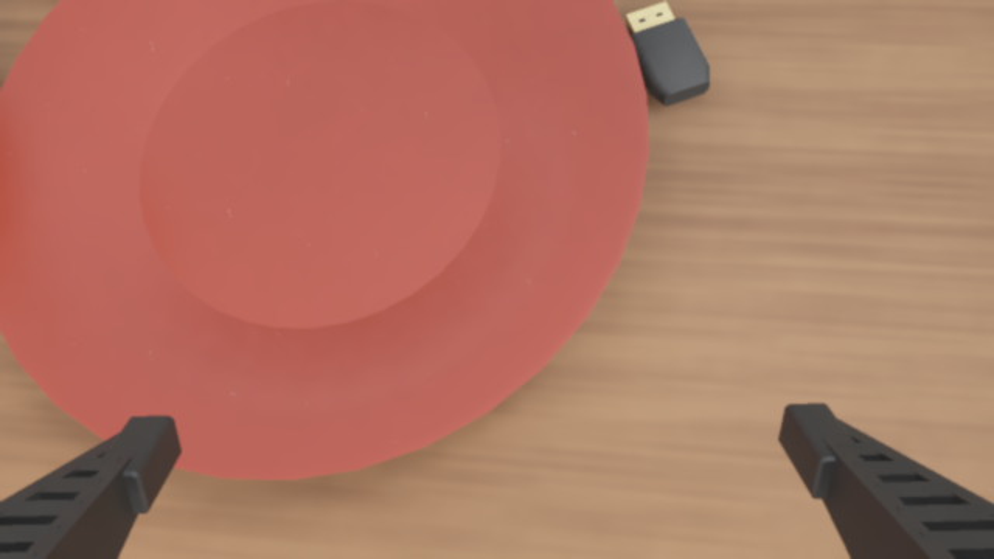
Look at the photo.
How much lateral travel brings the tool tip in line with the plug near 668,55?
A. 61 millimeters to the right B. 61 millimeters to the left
A.
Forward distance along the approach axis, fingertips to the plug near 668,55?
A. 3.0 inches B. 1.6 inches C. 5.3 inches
C.
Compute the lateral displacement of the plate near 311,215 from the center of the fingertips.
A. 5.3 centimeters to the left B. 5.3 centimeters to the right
A.
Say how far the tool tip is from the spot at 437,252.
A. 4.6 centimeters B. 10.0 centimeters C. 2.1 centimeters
B.
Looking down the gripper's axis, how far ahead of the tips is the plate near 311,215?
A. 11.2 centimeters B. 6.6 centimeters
A.
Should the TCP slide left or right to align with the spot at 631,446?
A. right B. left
A.
